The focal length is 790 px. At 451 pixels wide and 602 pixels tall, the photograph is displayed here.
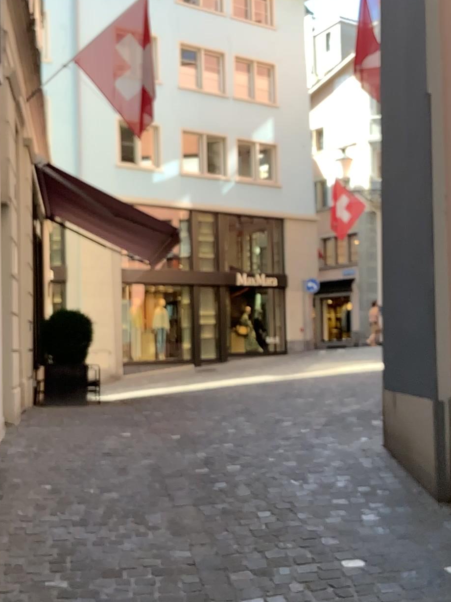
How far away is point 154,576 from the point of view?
3597mm

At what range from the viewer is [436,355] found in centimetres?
484

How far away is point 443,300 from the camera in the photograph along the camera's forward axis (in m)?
4.79

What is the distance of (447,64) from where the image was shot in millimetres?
4826

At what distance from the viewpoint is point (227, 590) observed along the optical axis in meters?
3.43

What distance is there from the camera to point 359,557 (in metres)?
3.76
